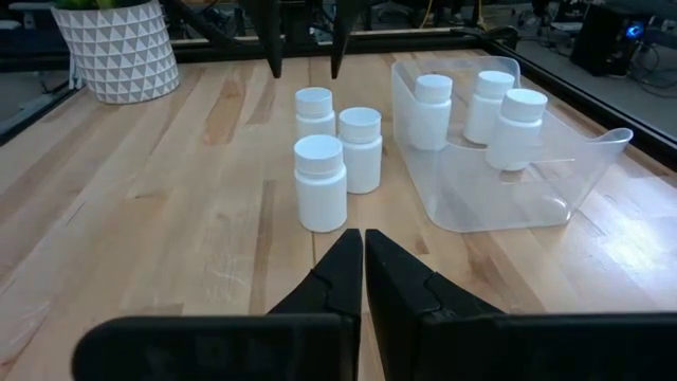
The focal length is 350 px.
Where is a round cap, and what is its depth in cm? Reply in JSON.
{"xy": [358, 118], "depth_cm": 29.1}
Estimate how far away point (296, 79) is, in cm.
58.7
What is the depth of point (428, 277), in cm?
7.2
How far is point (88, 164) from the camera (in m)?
0.375
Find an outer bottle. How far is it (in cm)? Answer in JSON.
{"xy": [361, 138], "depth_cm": 28.7}
